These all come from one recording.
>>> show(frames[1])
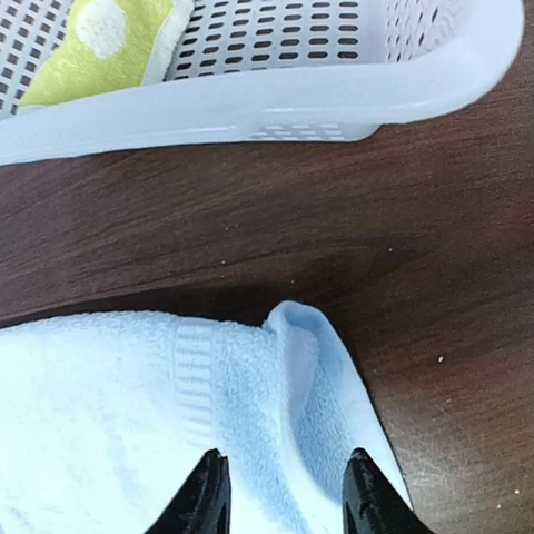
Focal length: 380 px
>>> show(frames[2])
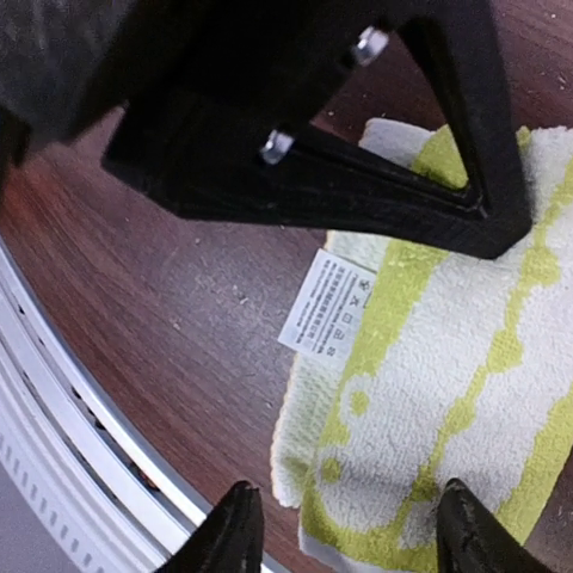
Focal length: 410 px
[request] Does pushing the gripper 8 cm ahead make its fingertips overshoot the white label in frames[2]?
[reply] Yes.
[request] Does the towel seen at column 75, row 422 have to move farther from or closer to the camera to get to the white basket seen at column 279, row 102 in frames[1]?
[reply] Closer.
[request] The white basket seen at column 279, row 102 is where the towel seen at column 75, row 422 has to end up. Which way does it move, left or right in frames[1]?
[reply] Right.
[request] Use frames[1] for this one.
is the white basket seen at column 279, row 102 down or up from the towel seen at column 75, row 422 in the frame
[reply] Up.
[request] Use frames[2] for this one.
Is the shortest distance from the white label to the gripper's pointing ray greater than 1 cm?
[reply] Yes.
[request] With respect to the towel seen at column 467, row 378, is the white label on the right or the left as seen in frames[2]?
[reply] Left.
